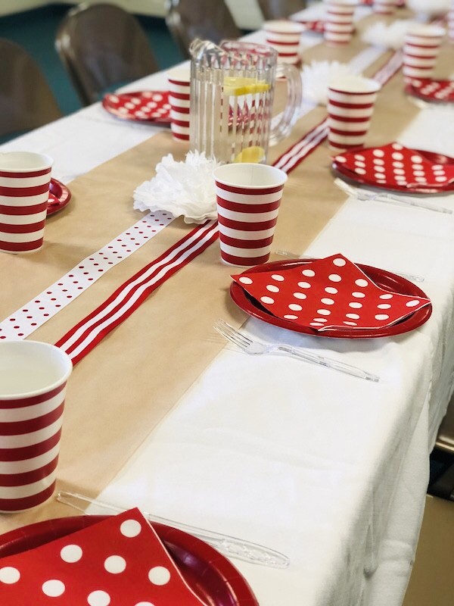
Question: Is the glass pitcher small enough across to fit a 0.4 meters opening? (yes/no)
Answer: Yes.

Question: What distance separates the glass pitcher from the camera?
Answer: 1.58 meters.

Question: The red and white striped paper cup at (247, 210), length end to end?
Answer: 0.11 meters.

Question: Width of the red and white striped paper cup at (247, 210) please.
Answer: 0.07 meters.

